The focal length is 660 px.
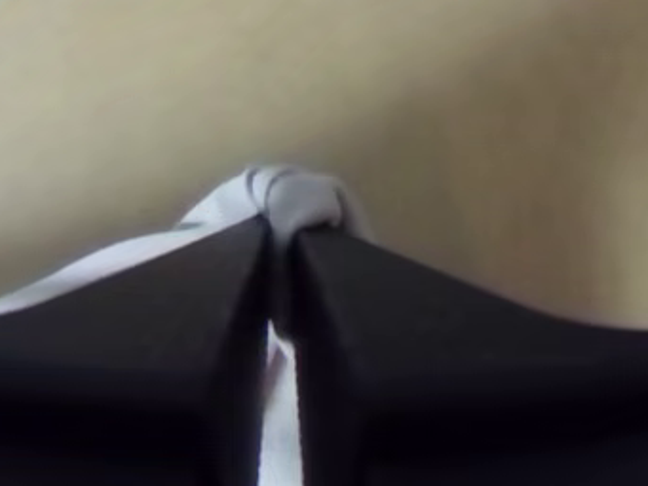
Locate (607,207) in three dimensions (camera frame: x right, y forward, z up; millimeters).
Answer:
(68, 149, 5)

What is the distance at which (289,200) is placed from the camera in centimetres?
10.8

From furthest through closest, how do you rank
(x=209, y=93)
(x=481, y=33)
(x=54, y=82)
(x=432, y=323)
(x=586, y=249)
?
(x=54, y=82)
(x=209, y=93)
(x=481, y=33)
(x=586, y=249)
(x=432, y=323)

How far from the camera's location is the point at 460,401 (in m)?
0.041

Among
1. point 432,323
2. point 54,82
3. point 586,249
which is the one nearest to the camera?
point 432,323

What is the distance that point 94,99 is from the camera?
21.8cm

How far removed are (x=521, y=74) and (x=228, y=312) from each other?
0.127 m

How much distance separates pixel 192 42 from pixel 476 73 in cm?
9.6

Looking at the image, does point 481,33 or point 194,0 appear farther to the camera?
point 194,0

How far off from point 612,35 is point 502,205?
55mm

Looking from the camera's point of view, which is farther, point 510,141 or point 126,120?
point 126,120

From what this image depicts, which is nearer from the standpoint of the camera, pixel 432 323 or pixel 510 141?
pixel 432 323

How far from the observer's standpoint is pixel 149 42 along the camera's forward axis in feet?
0.702

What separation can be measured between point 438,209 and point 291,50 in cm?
6.9

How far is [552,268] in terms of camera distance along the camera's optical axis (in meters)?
0.151

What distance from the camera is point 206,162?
0.194 meters

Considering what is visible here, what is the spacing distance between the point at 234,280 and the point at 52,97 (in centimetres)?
18.6

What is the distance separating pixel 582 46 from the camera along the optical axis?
0.158m

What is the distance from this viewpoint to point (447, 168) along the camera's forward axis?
16.6cm

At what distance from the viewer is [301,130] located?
18.4 cm

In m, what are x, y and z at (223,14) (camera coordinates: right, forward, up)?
(-0.033, 0.205, 0.075)

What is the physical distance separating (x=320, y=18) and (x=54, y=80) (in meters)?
0.109

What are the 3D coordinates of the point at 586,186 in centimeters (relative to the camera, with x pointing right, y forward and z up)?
(6.4, 15.2, 1.1)
